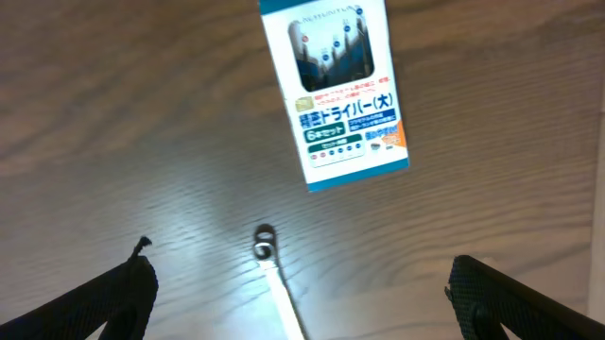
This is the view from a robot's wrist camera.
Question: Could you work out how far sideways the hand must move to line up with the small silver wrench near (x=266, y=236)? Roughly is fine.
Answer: 1 in to the left

